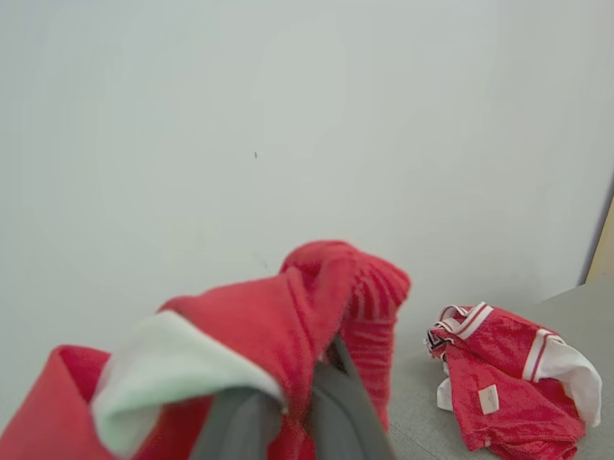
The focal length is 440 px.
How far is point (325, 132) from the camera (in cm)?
69.1
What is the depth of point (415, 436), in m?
0.502
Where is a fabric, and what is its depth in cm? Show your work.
Location: (525, 382)
Edge pixels: (483, 446), (537, 325)
Size in pixels = sqrt((537 - 483)^2 + (446 - 325)^2) = 133 px
Physical size: about 14.5 cm
Depth = focal length * physical size / size in pixels = 440 * 14.5 / 133 = 48.0 cm
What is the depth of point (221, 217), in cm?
63.2
